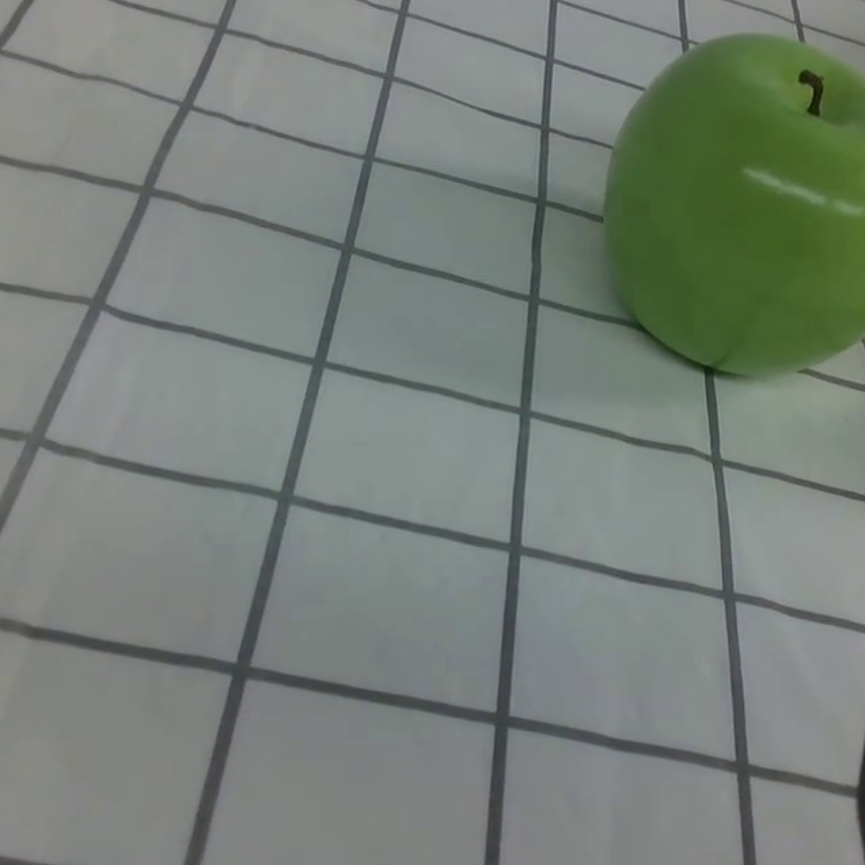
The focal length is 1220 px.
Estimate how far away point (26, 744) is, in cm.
19.5
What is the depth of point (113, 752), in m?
0.199
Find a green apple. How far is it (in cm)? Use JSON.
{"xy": [770, 188], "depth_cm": 26.5}
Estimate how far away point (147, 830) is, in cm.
19.2
